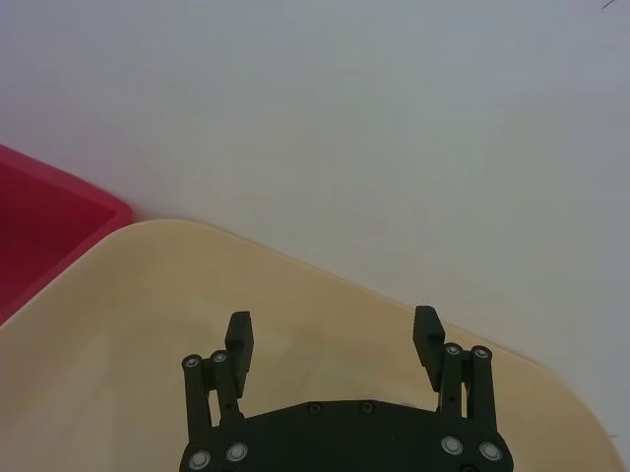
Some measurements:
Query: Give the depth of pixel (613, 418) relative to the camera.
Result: 28.4 centimeters
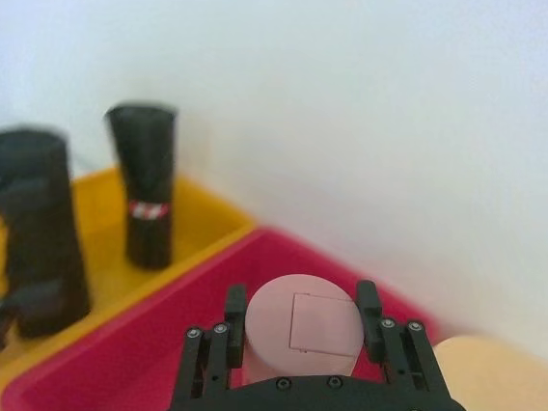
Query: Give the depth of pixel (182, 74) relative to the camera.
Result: 39.0 centimeters
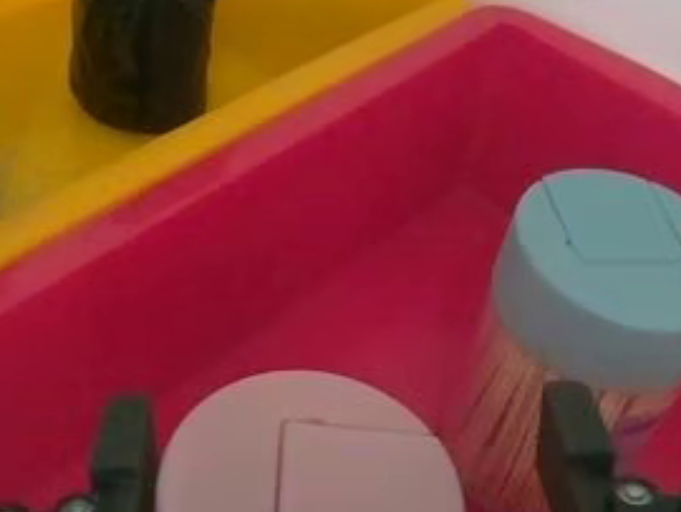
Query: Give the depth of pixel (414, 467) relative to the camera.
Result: 16.3 centimeters
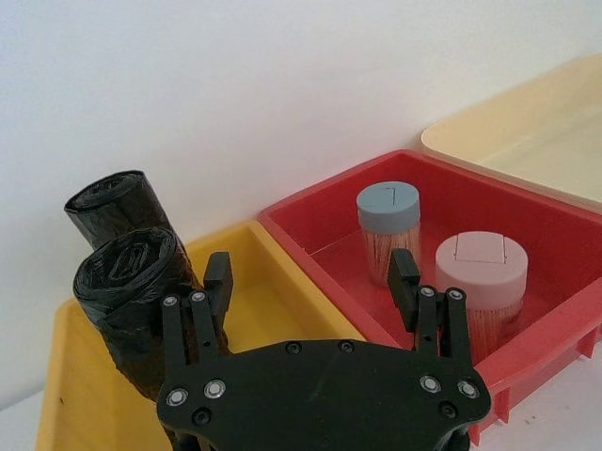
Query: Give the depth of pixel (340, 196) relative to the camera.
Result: 38.6 centimeters
